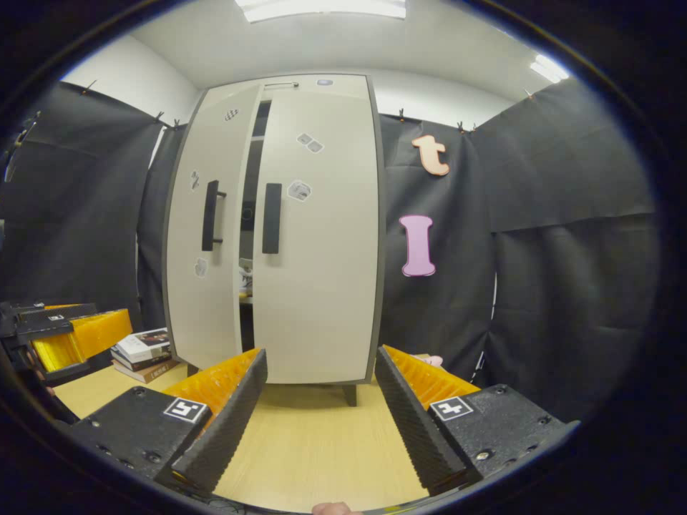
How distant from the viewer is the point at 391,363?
0.130 meters

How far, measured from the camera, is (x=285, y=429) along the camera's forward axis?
360mm

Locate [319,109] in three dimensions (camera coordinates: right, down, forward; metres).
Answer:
(-0.044, -0.416, 0.451)

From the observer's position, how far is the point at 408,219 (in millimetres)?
1069

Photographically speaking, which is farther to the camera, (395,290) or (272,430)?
(395,290)

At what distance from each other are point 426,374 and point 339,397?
21.83 inches

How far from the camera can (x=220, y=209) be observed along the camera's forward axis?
368 mm

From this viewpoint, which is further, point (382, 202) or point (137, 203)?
point (137, 203)

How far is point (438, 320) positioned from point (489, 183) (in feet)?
2.865

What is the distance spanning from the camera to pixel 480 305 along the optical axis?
1.057 metres

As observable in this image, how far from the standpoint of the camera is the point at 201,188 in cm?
39.4

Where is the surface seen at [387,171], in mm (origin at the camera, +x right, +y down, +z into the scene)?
(234, -493, 1075)

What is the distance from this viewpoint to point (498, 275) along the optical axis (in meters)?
1.018

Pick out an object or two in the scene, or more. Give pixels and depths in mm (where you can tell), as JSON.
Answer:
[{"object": "cabinet", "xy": [324, 236], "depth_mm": 444}, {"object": "table", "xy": [313, 443]}]

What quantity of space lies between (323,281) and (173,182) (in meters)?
0.473

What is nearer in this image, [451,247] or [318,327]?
[318,327]

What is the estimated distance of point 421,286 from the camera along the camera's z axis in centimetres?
107.3

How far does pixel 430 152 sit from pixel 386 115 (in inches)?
14.00
